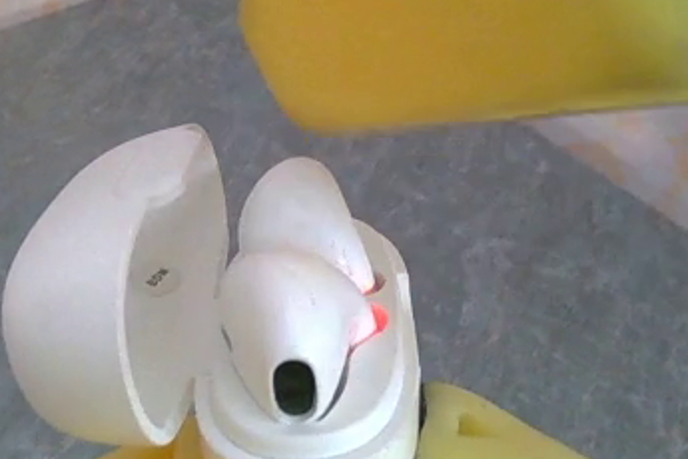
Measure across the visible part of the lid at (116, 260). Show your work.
Actual size ~ 3.0 cm
Edge pixels: (98, 442), (129, 142)
Size in pixels = sqrt((129 - 98)**2 + (442 - 142)**2) = 302 px
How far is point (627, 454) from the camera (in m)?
0.475
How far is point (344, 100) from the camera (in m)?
0.067
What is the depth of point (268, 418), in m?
0.066
